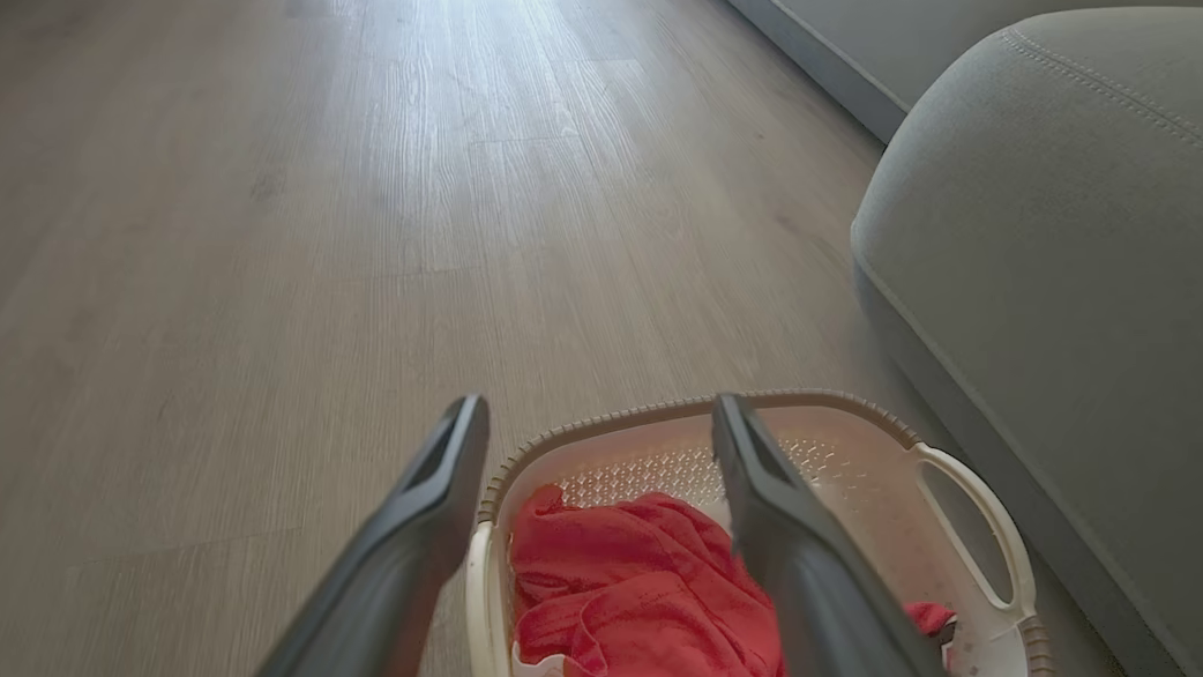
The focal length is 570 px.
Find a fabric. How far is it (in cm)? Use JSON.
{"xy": [1104, 240], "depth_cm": 35.8}
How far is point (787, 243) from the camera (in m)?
0.79
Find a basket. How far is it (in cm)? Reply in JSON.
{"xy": [615, 456], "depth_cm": 40.1}
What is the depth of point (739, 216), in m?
0.82
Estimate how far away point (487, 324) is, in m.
0.66
